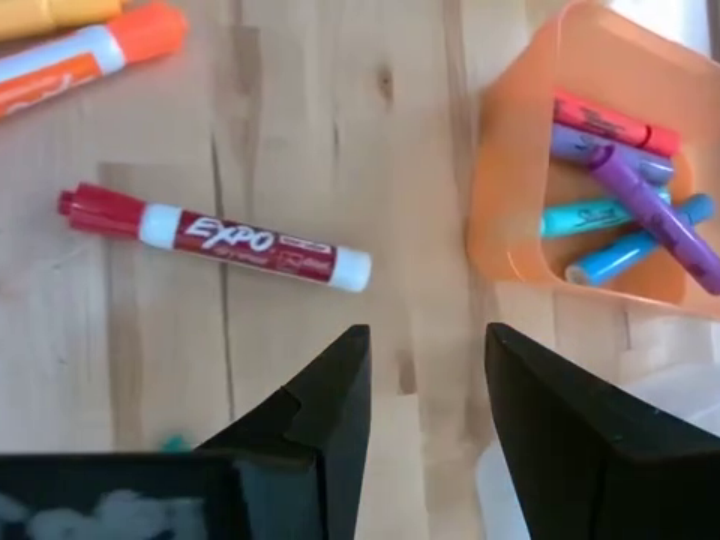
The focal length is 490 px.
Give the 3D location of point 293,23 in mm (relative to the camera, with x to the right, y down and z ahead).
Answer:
(-31, -116, 229)

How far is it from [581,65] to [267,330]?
0.658ft

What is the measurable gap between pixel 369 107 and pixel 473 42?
7.6 centimetres

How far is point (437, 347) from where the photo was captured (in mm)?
243

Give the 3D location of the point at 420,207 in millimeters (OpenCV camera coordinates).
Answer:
(31, -31, 245)

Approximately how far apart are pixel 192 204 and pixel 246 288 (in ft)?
0.14

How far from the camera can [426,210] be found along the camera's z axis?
24.5cm

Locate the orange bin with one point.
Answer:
[648,179]

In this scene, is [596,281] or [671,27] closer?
[596,281]

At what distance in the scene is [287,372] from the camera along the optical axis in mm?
218

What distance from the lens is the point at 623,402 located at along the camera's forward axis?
2.70 inches

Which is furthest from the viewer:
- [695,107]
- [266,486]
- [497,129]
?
[695,107]

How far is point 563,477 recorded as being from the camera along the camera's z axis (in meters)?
0.07

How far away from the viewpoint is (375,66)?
0.24m

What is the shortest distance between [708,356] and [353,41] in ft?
0.97

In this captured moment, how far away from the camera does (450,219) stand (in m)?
0.25

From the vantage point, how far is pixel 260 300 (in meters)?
0.22

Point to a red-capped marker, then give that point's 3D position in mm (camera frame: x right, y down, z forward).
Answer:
(215,237), at (-56, -13, 195)

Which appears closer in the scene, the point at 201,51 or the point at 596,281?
the point at 201,51
